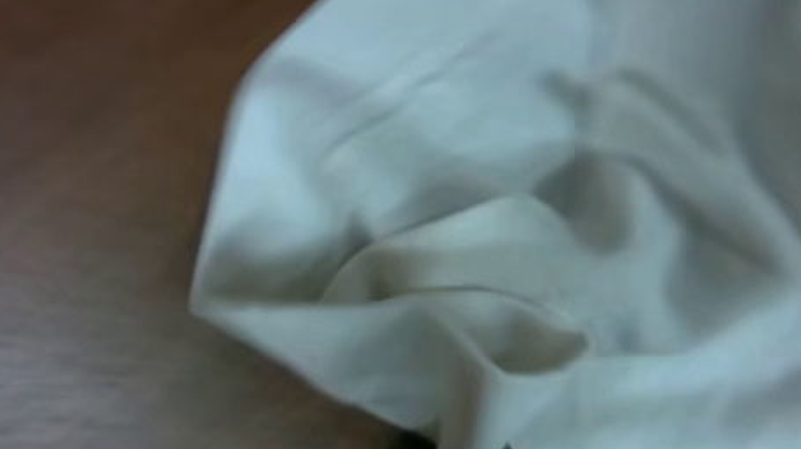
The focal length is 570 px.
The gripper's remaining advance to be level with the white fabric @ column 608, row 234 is 1.9 centimeters.
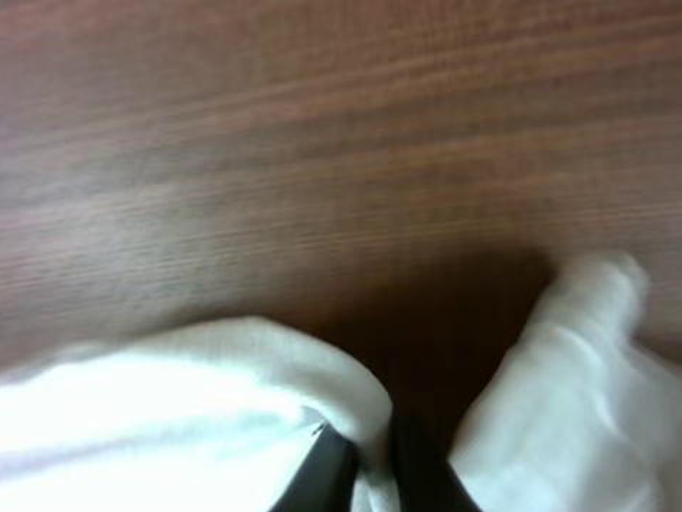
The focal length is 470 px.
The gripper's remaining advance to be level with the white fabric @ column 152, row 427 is 5.3 centimeters.
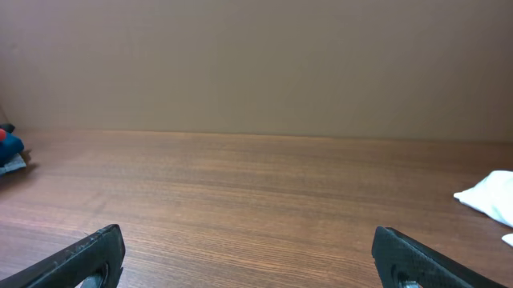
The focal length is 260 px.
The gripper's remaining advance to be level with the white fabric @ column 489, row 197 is 22.3 centimeters.
